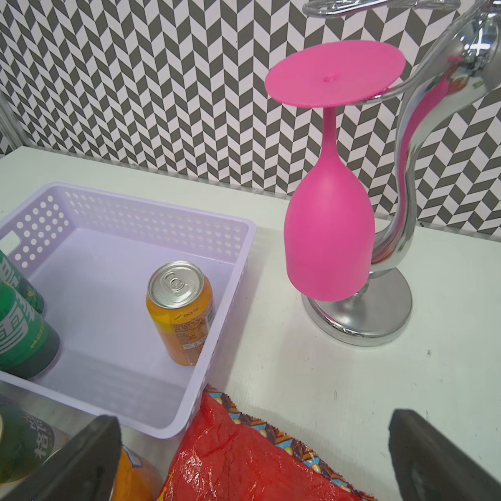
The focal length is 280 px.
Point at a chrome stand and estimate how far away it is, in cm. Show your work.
Location: (365, 320)
Edge pixels: (319, 326), (412, 299)
Apparent size = sqrt((412 - 319)**2 + (326 - 299)**2) = 97 px
Real size ~ 13.1 cm
Distance = focal length * real size / apparent size = 280 * 13.1 / 97 = 37.8 cm
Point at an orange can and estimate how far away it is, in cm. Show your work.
Location: (178, 289)
Edge pixels: (156, 326), (212, 299)
Apparent size = sqrt((212 - 156)**2 + (326 - 299)**2) = 62 px
Real size ~ 6.0 cm
Distance = focal length * real size / apparent size = 280 * 6.0 / 62 = 27.1 cm
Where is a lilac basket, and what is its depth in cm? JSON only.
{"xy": [87, 241], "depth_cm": 44.9}
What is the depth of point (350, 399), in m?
0.311
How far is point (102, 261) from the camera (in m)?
0.422
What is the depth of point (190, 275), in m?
0.283
